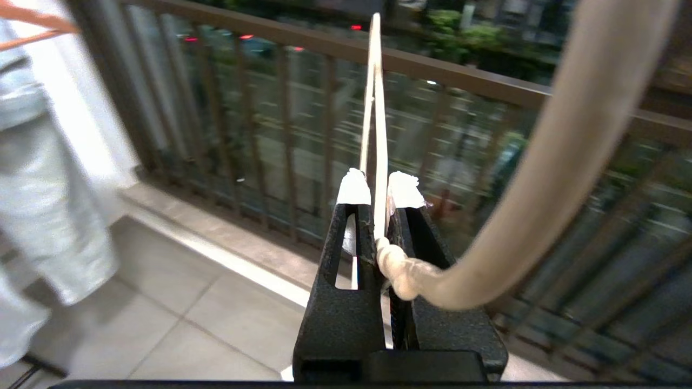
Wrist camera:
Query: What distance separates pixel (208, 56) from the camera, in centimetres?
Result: 100.0 cm
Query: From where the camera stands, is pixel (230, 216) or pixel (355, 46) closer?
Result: pixel (355, 46)
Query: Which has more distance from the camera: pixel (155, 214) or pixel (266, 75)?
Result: pixel (155, 214)
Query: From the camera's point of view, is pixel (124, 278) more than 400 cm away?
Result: no
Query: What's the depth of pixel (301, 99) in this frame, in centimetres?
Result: 93.5 cm
